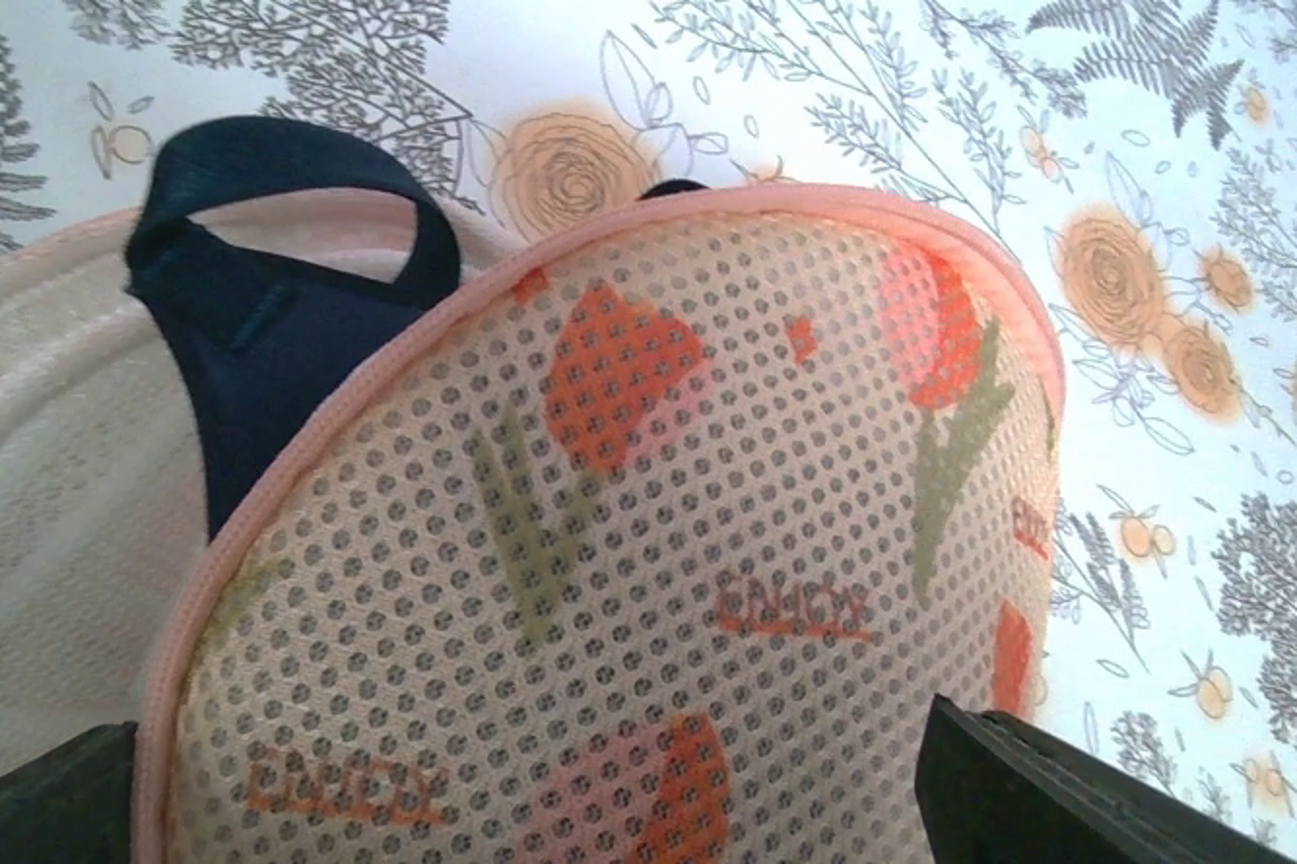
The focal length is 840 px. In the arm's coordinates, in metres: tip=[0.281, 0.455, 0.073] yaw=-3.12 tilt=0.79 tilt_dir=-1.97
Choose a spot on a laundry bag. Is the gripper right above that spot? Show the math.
Laundry bag: at (612, 571)
Spot straight below the gripper: (556, 770)
Error right in the image ≈ 0.003 m
Error up in the image ≈ 0.022 m
Image right, in the arm's axes = (cos(yaw), sin(yaw)) = (cos(-3.12), sin(-3.12)) = (-1.000, -0.022)
Image up, in the arm's axes = (-sin(yaw), cos(yaw)) = (0.022, -1.000)
Move = error right · image right + error up · image up = 0.003 · (-1.000, -0.022) + 0.022 · (0.022, -1.000) = (-0.003, -0.022) m
New position = tip + move = (0.281, 0.455) + (-0.003, -0.022) = (0.278, 0.433) m
Length of the move = √((-0.003)² + (-0.022)²) = 0.022 m
Lined up (within 0.02 m)? 0.022 ≥ 0.02, so no
